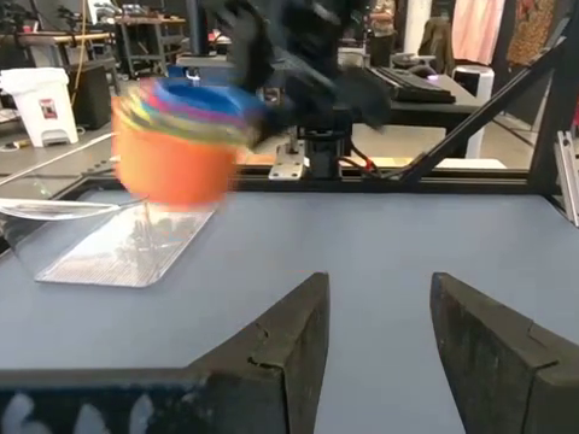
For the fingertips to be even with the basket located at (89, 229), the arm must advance 22.6 cm.
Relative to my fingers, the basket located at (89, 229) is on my left.
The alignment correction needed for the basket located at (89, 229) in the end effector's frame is 24.1 cm left and 7.0 cm down.
